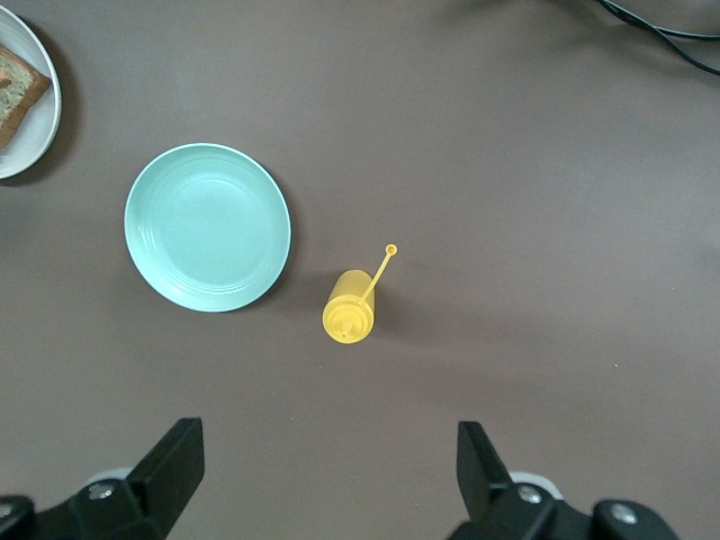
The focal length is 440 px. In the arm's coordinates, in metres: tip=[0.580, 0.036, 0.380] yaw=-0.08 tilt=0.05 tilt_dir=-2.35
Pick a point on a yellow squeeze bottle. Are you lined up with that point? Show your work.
Yellow squeeze bottle: at (349, 315)
Spot straight below the gripper: (356, 293)
Gap right in the picture: about -0.006 m
Gap up in the picture: about -0.016 m
Picture right, in the arm's axes = (cos(yaw), sin(yaw)) = (cos(-0.08), sin(-0.08)) = (0.997, -0.080)
Picture up, in the arm's axes = (-sin(yaw), cos(yaw)) = (0.080, 0.997)
Move = gap right * picture right + gap up * picture up = -0.006 * (0.997, -0.080) + (-0.016) * (0.080, 0.997) = (-0.007, -0.015) m
Goal = tip + move = (0.580, 0.036) + (-0.007, -0.015) = (0.573, 0.021) m
Distance to move = sqrt((-0.007)^2 + (-0.015)^2) = 0.017 m
Lined up (within 0.02 m)? 0.017 < 0.02, so yes
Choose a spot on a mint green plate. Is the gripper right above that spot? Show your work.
Mint green plate: at (206, 213)
Spot straight below the gripper: (356, 293)
Gap right in the picture: about -0.185 m
Gap up in the picture: about 0.077 m
Picture right, in the arm's axes = (cos(yaw), sin(yaw)) = (cos(-0.08), sin(-0.08)) = (0.997, -0.080)
Picture up, in the arm's axes = (-sin(yaw), cos(yaw)) = (0.080, 0.997)
Move = gap right * picture right + gap up * picture up = -0.185 * (0.997, -0.080) + 0.077 * (0.080, 0.997) = (-0.178, 0.092) m
Goal = tip + move = (0.580, 0.036) + (-0.178, 0.092) = (0.402, 0.128) m
Distance to move = sqrt((-0.178)^2 + 0.092^2) = 0.200 m
Lined up (within 0.02 m)? 0.200 >= 0.02, so no
